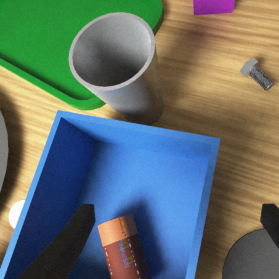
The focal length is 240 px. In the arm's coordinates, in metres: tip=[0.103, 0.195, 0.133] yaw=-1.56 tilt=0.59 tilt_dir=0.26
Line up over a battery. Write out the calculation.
Battery: at (125, 254)
Going straight down, the gripper lands at: (186, 212)
Gap right in the image ≈ -0.049 m
Gap up in the image ≈ -0.033 m
Image right, in the arm's axes = (cos(yaw), sin(yaw)) = (cos(-1.56), sin(-1.56)) = (0.011, -1.000)
Image up, in the arm's axes = (-sin(yaw), cos(yaw)) = (1.000, 0.011)
Move = gap right * image right + gap up * image up = -0.049 * (0.011, -1.000) + (-0.033) * (1.000, 0.011) = (-0.034, 0.049) m
Target = tip + move = (0.103, 0.195) + (-0.034, 0.049) = (0.069, 0.244) m
Distance to move = sqrt((-0.034)^2 + 0.049^2) = 0.060 m
Already lined up (within 0.02 m)? 0.060 >= 0.02, so no
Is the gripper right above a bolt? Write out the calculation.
Bolt: at (256, 74)
Going straight down, the gripper lands at: (186, 212)
Gap right in the image ≈ 0.076 m
Gap up in the image ≈ 0.136 m
Image right, in the arm's axes = (cos(yaw), sin(yaw)) = (cos(-1.56), sin(-1.56)) = (0.011, -1.000)
Image up, in the arm's axes = (-sin(yaw), cos(yaw)) = (1.000, 0.011)
Move = gap right * image right + gap up * image up = 0.076 * (0.011, -1.000) + 0.136 * (1.000, 0.011) = (0.137, -0.075) m
Target = tip + move = (0.103, 0.195) + (0.137, -0.075) = (0.240, 0.120) m
Distance to move = sqrt(0.137^2 + (-0.075)^2) = 0.156 m
Lined up (within 0.02 m)? 0.156 >= 0.02, so no
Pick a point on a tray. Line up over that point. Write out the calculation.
Tray: at (49, 35)
Going straight down, the gripper lands at: (186, 212)
Gap right in the image ≈ -0.178 m
Gap up in the image ≈ 0.228 m
Image right, in the arm's axes = (cos(yaw), sin(yaw)) = (cos(-1.56), sin(-1.56)) = (0.011, -1.000)
Image up, in the arm's axes = (-sin(yaw), cos(yaw)) = (1.000, 0.011)
Move = gap right * image right + gap up * image up = -0.178 * (0.011, -1.000) + 0.228 * (1.000, 0.011) = (0.226, 0.181) m
Target = tip + move = (0.103, 0.195) + (0.226, 0.181) = (0.329, 0.376) m
Distance to move = sqrt(0.226^2 + 0.181^2) = 0.290 m
Already lined up (within 0.02 m)? 0.290 >= 0.02, so no
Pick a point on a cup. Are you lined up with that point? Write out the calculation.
Cup: at (116, 62)
Going straight down, the gripper lands at: (186, 212)
Gap right in the image ≈ -0.058 m
Gap up in the image ≈ 0.137 m
Image right, in the arm's axes = (cos(yaw), sin(yaw)) = (cos(-1.56), sin(-1.56)) = (0.011, -1.000)
Image up, in the arm's axes = (-sin(yaw), cos(yaw)) = (1.000, 0.011)
Move = gap right * image right + gap up * image up = -0.058 * (0.011, -1.000) + 0.137 * (1.000, 0.011) = (0.136, 0.060) m
Target = tip + move = (0.103, 0.195) + (0.136, 0.060) = (0.239, 0.255) m
Distance to move = sqrt(0.136^2 + 0.060^2) = 0.149 m
Lined up (within 0.02 m)? 0.149 >= 0.02, so no
